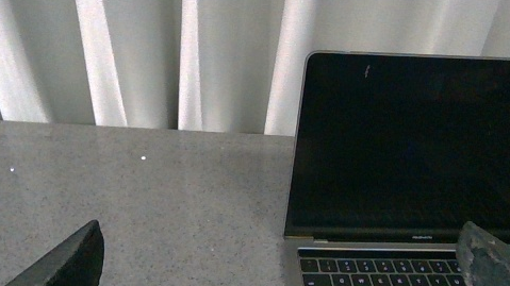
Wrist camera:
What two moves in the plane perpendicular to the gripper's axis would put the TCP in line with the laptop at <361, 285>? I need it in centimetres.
10.8 centimetres right, then 24.1 centimetres down.
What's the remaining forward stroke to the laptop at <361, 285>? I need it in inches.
7.9 inches.
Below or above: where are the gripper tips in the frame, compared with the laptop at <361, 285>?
Above.
